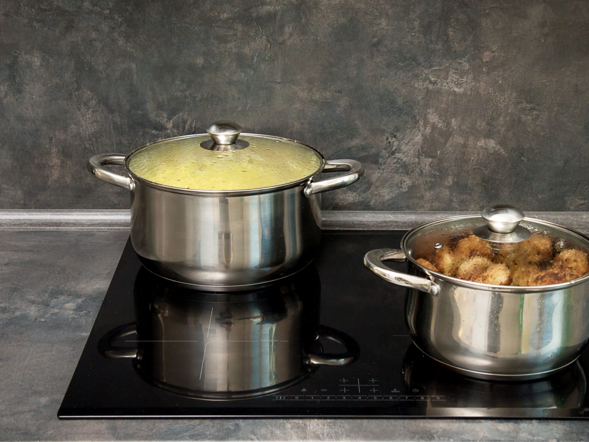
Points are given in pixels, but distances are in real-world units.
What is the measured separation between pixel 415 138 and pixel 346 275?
12.9 inches

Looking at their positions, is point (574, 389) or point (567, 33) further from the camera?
point (567, 33)

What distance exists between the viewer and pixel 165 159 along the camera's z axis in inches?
42.2

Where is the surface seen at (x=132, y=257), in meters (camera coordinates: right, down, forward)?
(-0.30, 0.07, 1.20)

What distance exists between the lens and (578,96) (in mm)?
1224

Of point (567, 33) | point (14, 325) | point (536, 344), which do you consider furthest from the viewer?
point (567, 33)

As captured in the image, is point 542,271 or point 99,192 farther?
point 99,192

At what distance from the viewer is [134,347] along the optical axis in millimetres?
923

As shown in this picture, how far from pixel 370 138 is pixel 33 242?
684 mm

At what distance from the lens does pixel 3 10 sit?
1211mm

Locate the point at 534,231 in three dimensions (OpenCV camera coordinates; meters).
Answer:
(0.34, 0.01, 0.90)

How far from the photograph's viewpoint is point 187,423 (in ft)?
2.50

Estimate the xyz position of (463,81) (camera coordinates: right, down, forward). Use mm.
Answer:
(328, -270, 1225)

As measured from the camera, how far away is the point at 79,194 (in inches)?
52.4

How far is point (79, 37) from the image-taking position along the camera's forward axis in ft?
4.01

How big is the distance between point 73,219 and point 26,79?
0.93 ft

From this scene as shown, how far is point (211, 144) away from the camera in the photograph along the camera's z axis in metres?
1.10

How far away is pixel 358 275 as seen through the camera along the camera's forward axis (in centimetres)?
114

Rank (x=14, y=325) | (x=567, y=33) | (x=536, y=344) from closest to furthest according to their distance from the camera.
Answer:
(x=536, y=344), (x=14, y=325), (x=567, y=33)

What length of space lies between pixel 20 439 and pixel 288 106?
75 centimetres

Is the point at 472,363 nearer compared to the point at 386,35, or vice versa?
the point at 472,363

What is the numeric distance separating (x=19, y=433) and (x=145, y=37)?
747 millimetres

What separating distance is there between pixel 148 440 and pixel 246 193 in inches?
14.7
